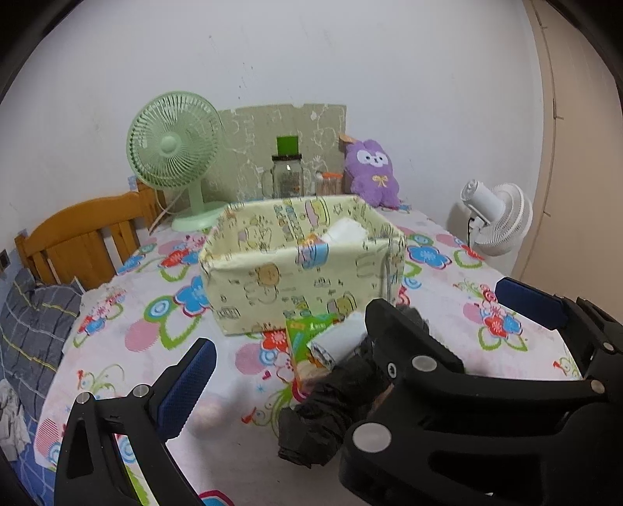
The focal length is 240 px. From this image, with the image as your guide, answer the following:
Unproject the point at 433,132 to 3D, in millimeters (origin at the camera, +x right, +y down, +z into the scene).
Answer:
(405, -477, 640)

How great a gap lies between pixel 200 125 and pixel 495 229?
0.886 metres

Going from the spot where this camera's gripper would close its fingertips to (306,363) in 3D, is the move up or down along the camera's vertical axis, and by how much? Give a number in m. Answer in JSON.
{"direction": "down", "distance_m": 0.040}

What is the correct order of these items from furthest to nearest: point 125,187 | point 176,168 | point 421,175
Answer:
point 421,175, point 125,187, point 176,168

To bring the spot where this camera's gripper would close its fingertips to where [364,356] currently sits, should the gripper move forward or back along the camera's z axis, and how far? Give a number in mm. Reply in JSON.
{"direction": "forward", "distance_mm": 40}

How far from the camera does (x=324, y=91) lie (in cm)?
53.5

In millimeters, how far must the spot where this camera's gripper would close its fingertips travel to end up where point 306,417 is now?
64

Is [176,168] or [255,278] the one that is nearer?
[255,278]

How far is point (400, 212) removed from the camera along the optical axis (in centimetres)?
56.9

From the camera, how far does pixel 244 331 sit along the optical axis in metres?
0.240

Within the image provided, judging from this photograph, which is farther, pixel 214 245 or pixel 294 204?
pixel 294 204

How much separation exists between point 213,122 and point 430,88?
27.04 inches

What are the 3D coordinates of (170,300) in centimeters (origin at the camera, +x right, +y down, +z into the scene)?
(-20.2, 4.0, 29.3)

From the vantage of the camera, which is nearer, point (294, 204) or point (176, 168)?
point (294, 204)

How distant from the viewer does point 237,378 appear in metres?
0.200

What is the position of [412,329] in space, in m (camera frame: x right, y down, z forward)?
(0.033, 0.019, 0.074)

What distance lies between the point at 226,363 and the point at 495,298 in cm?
36.3

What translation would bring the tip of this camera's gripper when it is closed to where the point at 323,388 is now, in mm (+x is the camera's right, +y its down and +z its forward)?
(7, 46, 22)

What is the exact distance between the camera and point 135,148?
1.113 ft

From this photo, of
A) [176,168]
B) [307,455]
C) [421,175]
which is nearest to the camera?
[307,455]

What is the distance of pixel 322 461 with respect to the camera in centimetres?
10.9

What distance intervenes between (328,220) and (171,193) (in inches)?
21.46

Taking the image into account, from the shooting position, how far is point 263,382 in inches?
7.80

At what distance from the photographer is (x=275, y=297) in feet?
0.717

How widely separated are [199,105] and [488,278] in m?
0.610

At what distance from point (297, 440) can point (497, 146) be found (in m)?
1.167

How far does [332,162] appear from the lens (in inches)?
25.94
